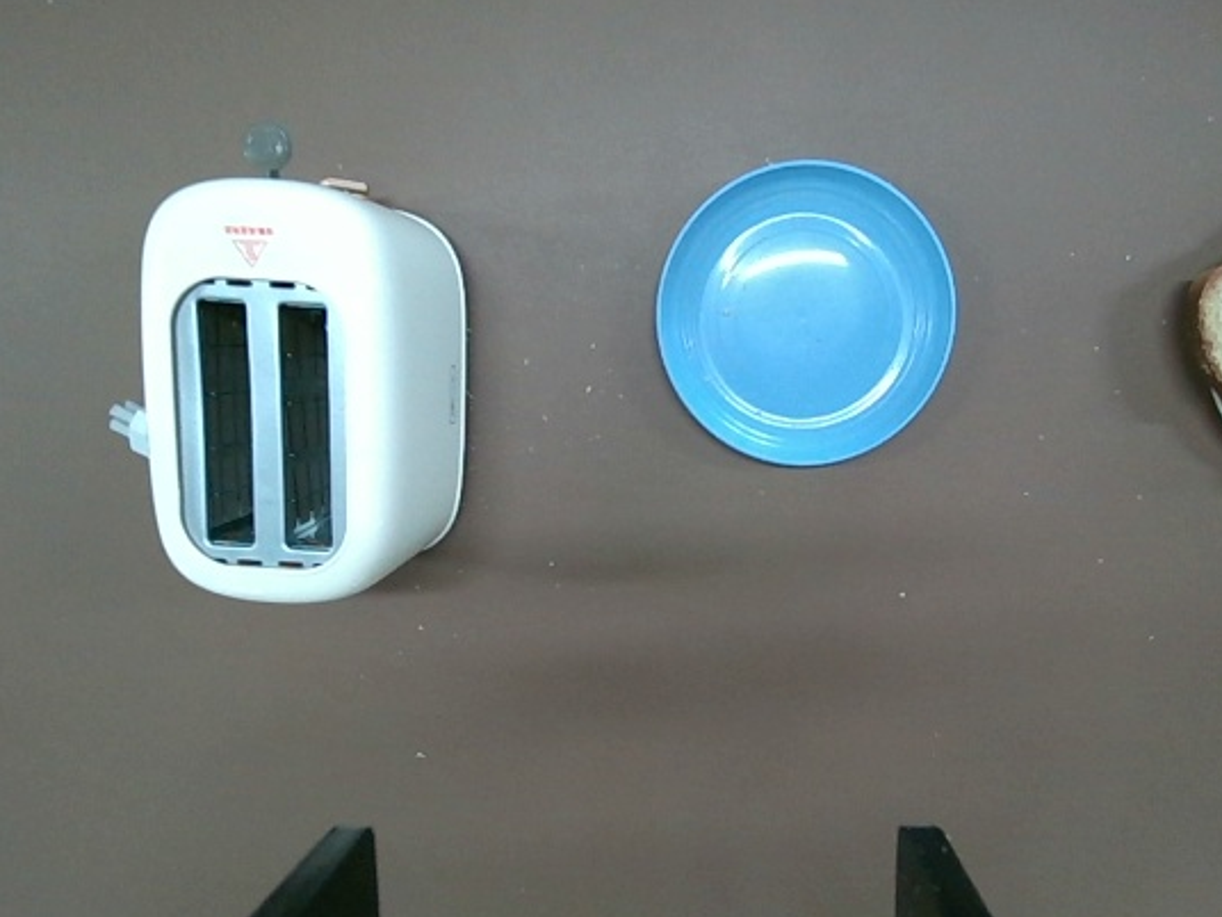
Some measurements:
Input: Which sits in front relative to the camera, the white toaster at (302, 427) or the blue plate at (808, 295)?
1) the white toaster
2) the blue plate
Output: 1
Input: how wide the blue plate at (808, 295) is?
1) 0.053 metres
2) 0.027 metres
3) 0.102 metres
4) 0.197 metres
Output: 4
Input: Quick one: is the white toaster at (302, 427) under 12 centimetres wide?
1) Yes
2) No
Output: 2
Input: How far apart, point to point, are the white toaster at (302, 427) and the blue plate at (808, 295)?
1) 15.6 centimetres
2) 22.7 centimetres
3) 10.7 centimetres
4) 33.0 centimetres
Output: 4
